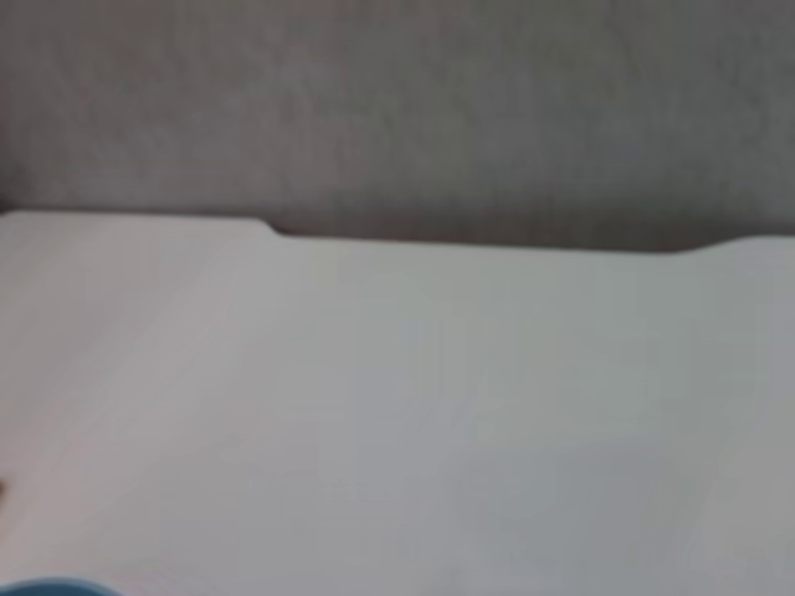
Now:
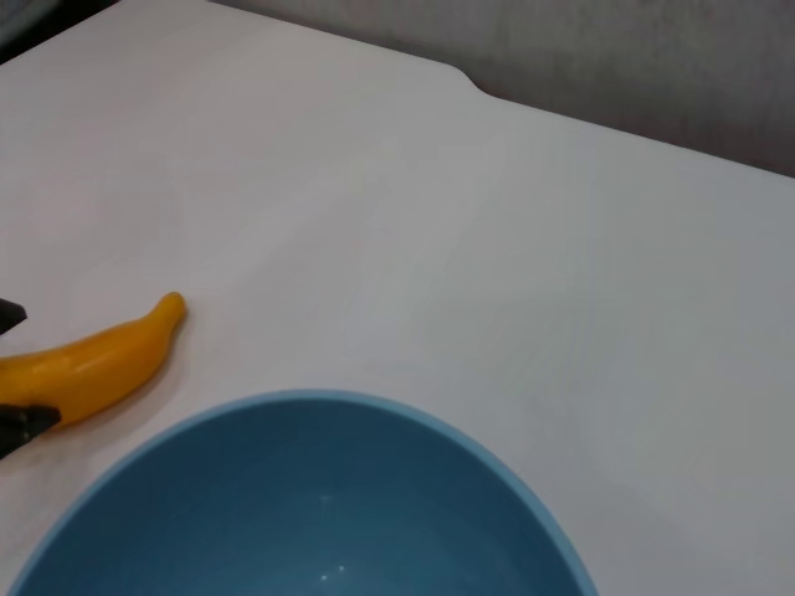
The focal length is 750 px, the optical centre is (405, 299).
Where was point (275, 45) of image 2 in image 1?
[107, 236]
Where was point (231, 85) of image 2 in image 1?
[64, 278]
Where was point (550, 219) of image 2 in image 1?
[328, 329]
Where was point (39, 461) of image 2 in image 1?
out of view
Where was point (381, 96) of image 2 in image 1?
[195, 258]
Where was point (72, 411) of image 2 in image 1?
out of view
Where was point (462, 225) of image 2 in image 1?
[253, 352]
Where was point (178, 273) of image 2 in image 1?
out of view
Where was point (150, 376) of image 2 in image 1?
out of view
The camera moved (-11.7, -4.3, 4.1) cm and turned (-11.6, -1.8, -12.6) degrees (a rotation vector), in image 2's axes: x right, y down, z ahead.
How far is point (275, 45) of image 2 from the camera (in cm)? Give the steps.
Same point in image 1: (107, 236)
Lens distortion: small
With the camera's turn undone = (107, 236) rotated by (11.6, 1.8, 12.6) degrees = (159, 17)
Shift in x = 159 - 275 = -116 px
Pixels from centre = 159 - 405 = -246 px
Depth = (focal length · move right - pixels from centre · move ahead) / shift = (750 · (-11.7) - (-246) · 4.1) / (-116) = (-8775 - (-1008.6)) / (-116) = -7766.4 / (-116) = 67.0 cm
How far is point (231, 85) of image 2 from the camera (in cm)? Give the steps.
Same point in image 1: (64, 278)
Lens distortion: small
With the camera's turn undone = (64, 278) rotated by (11.6, 1.8, 12.6) degrees = (110, 51)
Shift in x = 110 - 231 = -121 px
Pixels from centre = 110 - 405 = -295 px
Depth = (focal length · move right - pixels from centre · move ahead) / shift = (750 · (-11.7) - (-295) · 4.1) / (-121) = (-8775 - (-1209.5)) / (-121) = -7565.5 / (-121) = 62.5 cm
